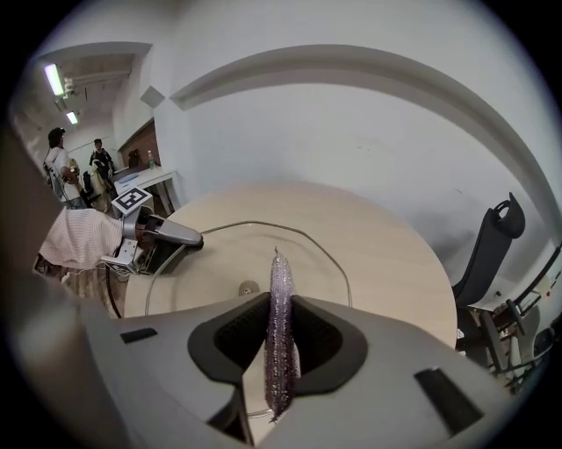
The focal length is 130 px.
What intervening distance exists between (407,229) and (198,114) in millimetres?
1722

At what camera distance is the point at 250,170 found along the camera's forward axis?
97.6 cm

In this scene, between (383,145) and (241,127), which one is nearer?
(383,145)

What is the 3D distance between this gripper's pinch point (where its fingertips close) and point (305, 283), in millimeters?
167

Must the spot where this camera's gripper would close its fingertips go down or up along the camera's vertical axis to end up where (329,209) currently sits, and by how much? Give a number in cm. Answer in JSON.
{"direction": "up", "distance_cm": 12.3}

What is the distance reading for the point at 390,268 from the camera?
0.947 feet

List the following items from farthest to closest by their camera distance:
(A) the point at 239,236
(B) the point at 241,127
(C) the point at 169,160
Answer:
1. (C) the point at 169,160
2. (B) the point at 241,127
3. (A) the point at 239,236

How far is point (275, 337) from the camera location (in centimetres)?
8.5

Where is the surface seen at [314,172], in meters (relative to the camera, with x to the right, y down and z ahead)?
(0.196, -0.339, 0.791)

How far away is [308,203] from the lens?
56.3cm

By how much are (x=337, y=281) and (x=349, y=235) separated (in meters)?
0.188

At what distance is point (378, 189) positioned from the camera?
2.204ft

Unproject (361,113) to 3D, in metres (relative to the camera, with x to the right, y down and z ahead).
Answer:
(0.408, -0.592, 0.512)

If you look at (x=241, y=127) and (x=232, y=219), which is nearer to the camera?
(x=232, y=219)

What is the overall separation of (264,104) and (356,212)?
0.859 meters

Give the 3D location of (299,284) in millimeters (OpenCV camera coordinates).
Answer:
(31, 117, 250)

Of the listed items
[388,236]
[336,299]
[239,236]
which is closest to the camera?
[336,299]

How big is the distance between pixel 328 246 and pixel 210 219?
15.39 inches

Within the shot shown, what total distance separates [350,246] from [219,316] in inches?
14.44

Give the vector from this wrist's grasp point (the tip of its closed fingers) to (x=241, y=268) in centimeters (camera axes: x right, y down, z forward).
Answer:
(-8.4, 3.9, 16.4)

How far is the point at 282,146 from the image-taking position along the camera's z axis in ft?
2.586

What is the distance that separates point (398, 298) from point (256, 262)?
1.087 ft

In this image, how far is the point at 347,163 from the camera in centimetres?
68.3

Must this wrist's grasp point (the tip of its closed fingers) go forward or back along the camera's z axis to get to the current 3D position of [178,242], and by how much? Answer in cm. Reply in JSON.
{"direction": "forward", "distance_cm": 9.6}

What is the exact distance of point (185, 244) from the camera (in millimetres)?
209

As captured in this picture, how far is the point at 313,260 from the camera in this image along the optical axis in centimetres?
30.5
